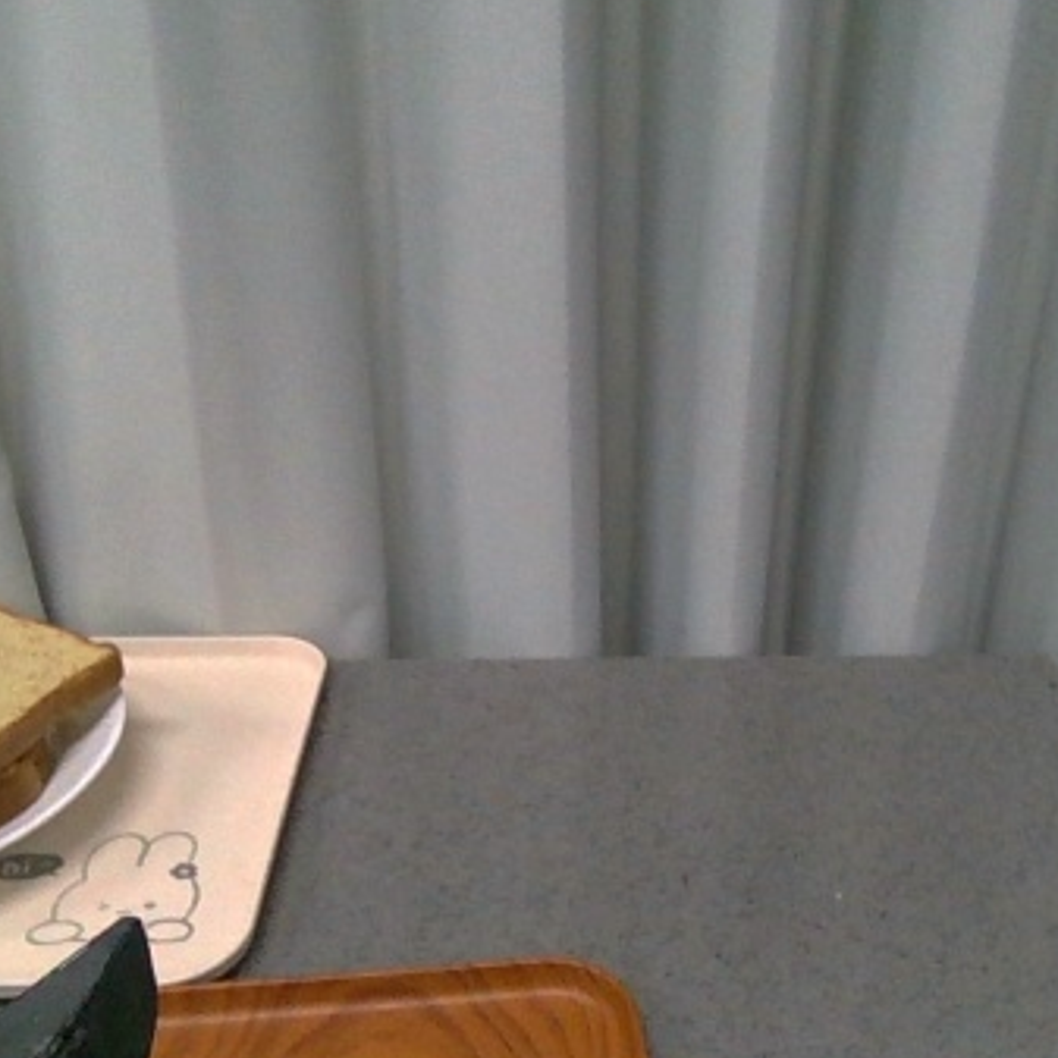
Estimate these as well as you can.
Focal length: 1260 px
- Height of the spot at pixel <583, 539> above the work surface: 7.4 cm
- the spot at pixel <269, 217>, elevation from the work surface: 24.6 cm
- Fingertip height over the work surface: 28.4 cm
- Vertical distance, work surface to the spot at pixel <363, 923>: 0.0 cm
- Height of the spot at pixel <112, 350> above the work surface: 18.5 cm
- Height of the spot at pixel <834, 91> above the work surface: 29.3 cm
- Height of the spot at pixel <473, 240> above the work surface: 23.2 cm
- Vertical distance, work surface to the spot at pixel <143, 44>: 32.2 cm
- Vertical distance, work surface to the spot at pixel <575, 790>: 0.0 cm
